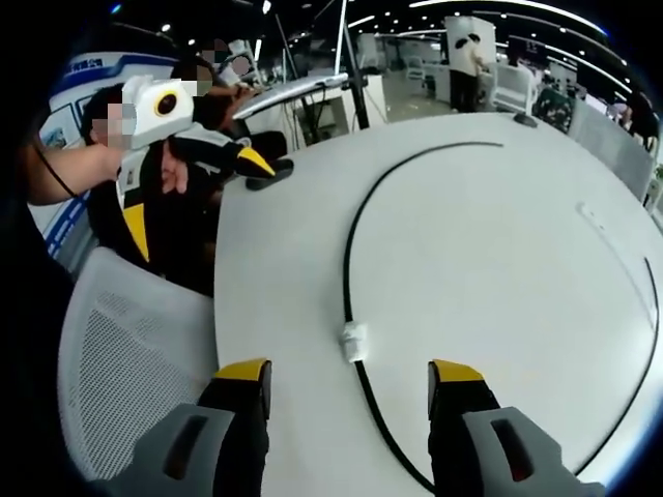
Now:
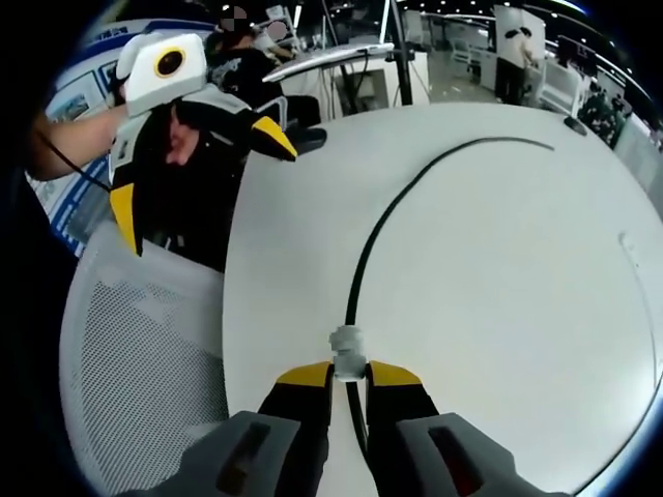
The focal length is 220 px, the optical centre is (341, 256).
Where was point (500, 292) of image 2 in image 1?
[466, 269]
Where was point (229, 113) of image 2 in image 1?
[217, 146]
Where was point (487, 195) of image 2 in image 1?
[442, 194]
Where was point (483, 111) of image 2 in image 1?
[435, 122]
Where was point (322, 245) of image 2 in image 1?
[301, 255]
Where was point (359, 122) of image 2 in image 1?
[322, 149]
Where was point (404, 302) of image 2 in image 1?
[380, 291]
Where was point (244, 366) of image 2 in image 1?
hidden
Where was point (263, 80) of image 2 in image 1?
[233, 117]
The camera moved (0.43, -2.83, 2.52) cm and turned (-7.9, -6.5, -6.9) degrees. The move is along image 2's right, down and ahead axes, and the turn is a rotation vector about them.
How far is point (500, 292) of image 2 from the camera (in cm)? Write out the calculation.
Same point in image 1: (466, 269)
Lens distortion: too large to triangulate
Depth ≈ 15.6 cm
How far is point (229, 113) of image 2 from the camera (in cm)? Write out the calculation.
Same point in image 1: (217, 146)
Lens distortion: too large to triangulate
Depth ≈ 13.9 cm
